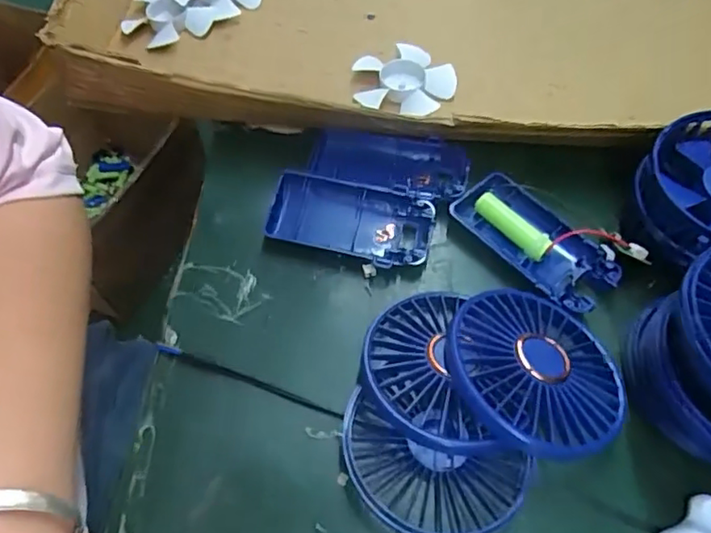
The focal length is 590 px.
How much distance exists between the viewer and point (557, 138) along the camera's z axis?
353 mm

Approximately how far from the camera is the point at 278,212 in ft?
1.116

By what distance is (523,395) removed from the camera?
10.62 inches

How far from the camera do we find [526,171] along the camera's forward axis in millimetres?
398

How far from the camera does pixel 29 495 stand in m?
0.228

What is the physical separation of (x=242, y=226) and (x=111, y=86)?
0.444 ft

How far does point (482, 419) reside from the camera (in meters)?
0.263

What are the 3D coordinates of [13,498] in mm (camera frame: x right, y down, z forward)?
(-127, 86, 225)

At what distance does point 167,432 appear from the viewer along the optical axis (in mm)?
291

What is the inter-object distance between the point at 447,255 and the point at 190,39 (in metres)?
0.256

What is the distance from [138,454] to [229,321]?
3.06 inches

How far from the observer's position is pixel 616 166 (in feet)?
1.251

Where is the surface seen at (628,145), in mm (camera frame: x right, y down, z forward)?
(173, -77, 370)

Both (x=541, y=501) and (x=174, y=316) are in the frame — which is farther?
(x=174, y=316)

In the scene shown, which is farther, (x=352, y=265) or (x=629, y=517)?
(x=352, y=265)

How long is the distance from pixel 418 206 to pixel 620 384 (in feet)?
0.454

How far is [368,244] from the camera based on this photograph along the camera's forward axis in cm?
34.8

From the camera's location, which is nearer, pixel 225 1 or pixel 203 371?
pixel 203 371

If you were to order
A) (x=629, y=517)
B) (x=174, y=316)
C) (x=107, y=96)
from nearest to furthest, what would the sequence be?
(x=629, y=517) < (x=174, y=316) < (x=107, y=96)

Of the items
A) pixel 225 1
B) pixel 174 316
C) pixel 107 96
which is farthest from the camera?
pixel 225 1

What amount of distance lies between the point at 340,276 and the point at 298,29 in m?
0.213

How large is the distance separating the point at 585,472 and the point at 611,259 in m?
0.114

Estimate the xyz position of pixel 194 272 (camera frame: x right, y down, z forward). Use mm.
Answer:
(-94, 3, 341)
